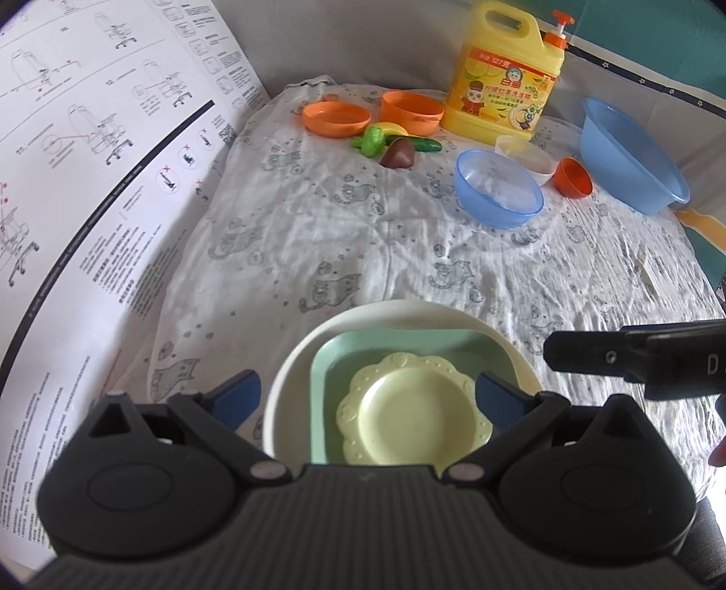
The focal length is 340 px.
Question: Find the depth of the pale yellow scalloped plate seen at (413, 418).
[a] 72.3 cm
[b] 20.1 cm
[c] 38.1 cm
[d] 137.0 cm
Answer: b

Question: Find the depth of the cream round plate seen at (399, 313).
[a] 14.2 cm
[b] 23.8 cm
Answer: b

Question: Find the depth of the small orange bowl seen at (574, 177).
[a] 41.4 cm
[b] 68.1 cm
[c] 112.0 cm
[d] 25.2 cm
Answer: a

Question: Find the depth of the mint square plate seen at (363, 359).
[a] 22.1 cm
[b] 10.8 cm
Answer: a

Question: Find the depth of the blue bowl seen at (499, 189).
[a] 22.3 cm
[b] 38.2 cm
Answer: b

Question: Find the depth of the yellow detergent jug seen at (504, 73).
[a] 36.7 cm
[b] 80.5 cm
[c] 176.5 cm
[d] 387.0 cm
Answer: a

